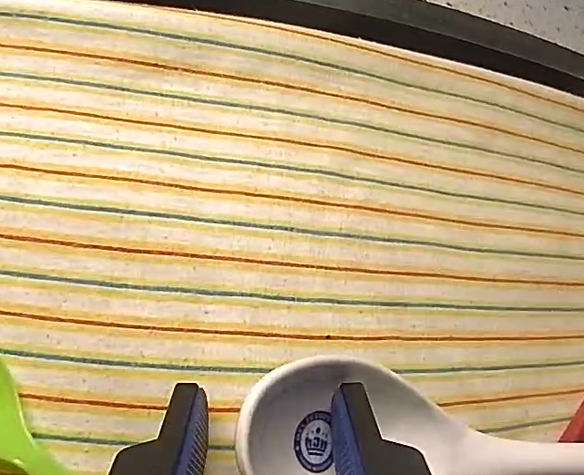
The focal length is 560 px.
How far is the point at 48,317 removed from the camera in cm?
12.1

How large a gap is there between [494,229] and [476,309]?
28 mm

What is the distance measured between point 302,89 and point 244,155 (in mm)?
30

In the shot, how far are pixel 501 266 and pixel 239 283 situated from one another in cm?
8.4

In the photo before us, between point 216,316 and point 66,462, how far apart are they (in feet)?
0.165

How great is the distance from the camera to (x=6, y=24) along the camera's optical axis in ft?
0.452

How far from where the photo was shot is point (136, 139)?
14.2 centimetres

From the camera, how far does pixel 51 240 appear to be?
126 mm

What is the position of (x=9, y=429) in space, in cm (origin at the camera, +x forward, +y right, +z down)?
(10.4, -6.1, 4.1)

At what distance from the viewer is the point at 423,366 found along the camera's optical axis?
0.147 m

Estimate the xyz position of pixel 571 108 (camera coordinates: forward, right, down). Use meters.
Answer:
(0.203, 0.113, -0.052)

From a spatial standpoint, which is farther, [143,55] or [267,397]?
[143,55]

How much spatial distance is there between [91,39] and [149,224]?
0.192ft

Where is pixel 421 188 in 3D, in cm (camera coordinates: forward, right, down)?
(16.7, 3.9, -1.5)

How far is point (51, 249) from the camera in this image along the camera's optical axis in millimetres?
126

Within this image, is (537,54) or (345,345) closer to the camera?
(345,345)

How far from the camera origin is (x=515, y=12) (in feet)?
0.919

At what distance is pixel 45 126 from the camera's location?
13.5 centimetres

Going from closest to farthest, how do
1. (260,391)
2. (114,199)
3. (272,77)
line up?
1. (260,391)
2. (114,199)
3. (272,77)

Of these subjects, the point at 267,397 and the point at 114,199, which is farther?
the point at 114,199

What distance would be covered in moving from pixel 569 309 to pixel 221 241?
118mm

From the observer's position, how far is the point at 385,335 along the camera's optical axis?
147mm

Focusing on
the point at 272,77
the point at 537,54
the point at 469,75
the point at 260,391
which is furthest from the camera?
the point at 537,54
